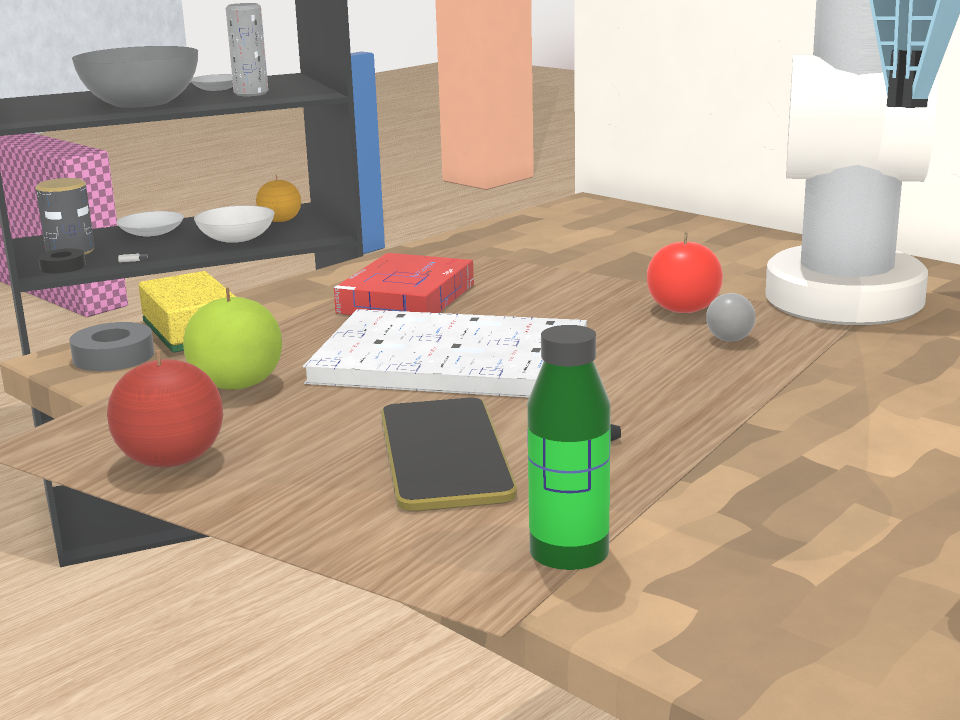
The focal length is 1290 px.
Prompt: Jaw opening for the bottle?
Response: From the image, the width of the bottle is estimated at 0.045 m.

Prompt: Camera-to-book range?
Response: The distance from the camera to the book is 1.015 m.

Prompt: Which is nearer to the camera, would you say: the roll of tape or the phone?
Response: Of the two, the roll of tape and the phone, the one nearest the camera is the phone.

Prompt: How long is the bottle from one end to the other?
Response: Tip to tip, the bottle measures about 0.139 m.

